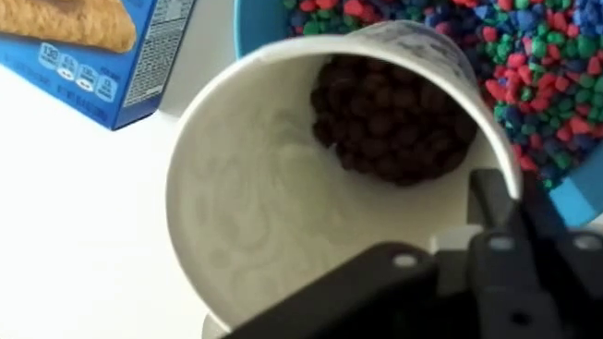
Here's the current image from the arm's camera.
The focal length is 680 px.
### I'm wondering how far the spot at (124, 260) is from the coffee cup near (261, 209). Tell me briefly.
The distance from the coffee cup near (261, 209) to the spot at (124, 260) is 257 millimeters.

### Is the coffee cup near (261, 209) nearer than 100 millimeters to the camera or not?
Nope.

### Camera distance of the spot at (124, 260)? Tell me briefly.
The estimated depth of the spot at (124, 260) from the camera is 439 millimeters.

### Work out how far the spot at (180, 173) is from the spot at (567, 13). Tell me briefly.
The distance from the spot at (180, 173) to the spot at (567, 13) is 172 millimeters.

